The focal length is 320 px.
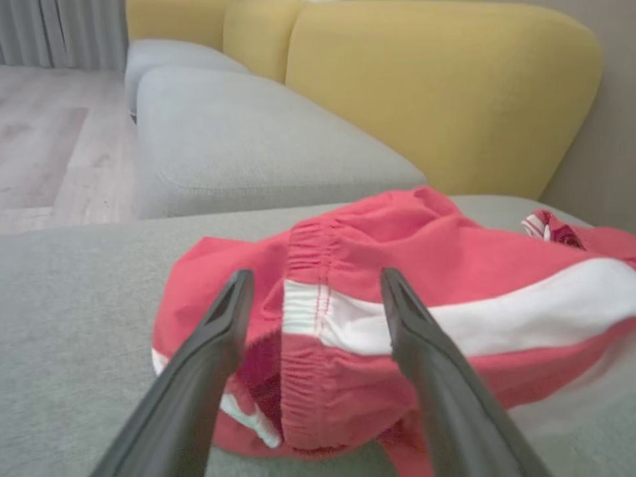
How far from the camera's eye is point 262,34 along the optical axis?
5.290 feet

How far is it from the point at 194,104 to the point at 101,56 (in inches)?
110.04

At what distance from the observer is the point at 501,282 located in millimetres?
111

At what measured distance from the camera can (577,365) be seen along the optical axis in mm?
104

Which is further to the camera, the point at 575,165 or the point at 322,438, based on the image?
the point at 575,165

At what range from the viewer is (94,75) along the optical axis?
254.3 centimetres

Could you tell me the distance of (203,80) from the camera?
1023 mm

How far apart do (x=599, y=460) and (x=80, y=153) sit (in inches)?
64.36

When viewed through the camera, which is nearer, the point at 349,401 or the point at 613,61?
the point at 349,401

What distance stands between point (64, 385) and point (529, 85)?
77.2 cm

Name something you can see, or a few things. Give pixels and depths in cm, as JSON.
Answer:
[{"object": "bunched stretchy waistband", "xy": [311, 265], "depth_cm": 12.0}]

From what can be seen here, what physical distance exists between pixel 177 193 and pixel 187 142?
0.461 ft

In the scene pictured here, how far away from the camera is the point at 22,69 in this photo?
241.3 cm

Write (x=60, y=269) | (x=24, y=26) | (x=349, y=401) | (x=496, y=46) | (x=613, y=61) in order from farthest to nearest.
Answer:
1. (x=24, y=26)
2. (x=613, y=61)
3. (x=496, y=46)
4. (x=60, y=269)
5. (x=349, y=401)

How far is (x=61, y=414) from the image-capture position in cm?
14.4

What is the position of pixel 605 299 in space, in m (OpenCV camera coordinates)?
(0.082, 0.017, 0.090)

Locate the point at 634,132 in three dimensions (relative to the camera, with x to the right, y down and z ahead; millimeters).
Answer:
(663, -222, 665)

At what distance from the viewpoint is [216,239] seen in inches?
8.65
